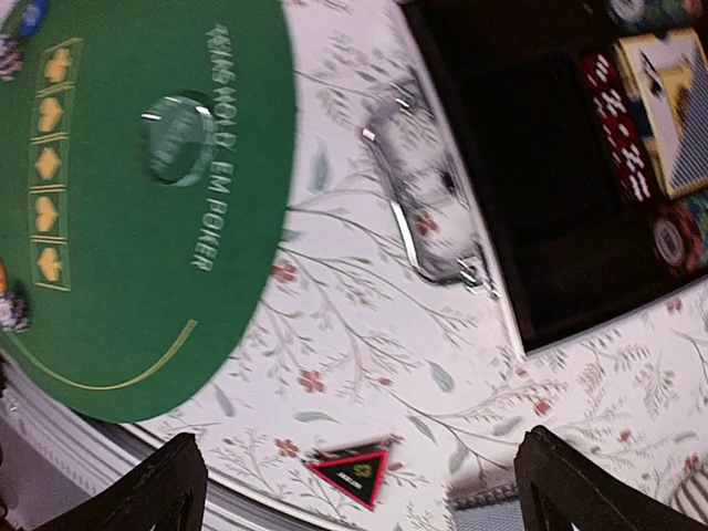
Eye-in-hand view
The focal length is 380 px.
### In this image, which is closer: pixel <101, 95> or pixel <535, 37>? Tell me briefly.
Pixel <535, 37>, by the look of it.

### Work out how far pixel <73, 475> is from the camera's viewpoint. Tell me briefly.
31.6cm.

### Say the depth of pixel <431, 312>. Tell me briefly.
Depth: 21.7cm.

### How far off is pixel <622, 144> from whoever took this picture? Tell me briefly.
Around 16.5cm.

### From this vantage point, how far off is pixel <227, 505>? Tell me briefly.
About 27.3cm.

